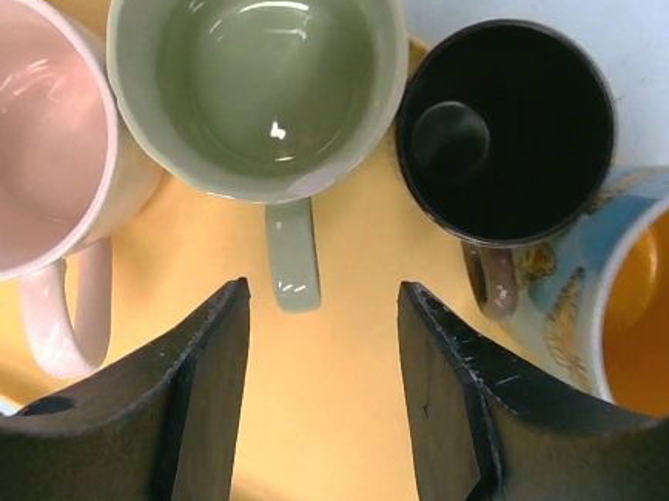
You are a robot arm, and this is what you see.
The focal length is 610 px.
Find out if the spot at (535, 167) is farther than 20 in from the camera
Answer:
Nope
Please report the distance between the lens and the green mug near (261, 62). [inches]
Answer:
~9.8 in
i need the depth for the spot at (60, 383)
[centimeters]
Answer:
~26.9 cm
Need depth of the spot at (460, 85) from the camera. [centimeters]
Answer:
~23.0 cm
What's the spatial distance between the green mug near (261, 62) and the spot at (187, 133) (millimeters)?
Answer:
~61 mm
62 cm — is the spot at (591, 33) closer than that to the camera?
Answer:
Yep
